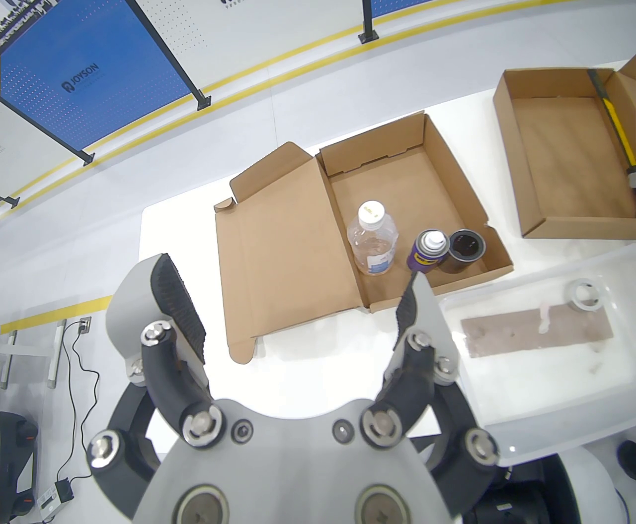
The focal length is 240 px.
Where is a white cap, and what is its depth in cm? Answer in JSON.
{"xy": [371, 213], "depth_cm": 27.3}
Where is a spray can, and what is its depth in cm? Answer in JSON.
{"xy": [431, 244], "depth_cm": 31.9}
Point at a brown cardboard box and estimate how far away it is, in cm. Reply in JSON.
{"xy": [285, 257], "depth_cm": 44.8}
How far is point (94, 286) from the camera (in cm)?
174.7
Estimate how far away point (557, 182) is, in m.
0.388
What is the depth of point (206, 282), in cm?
52.9
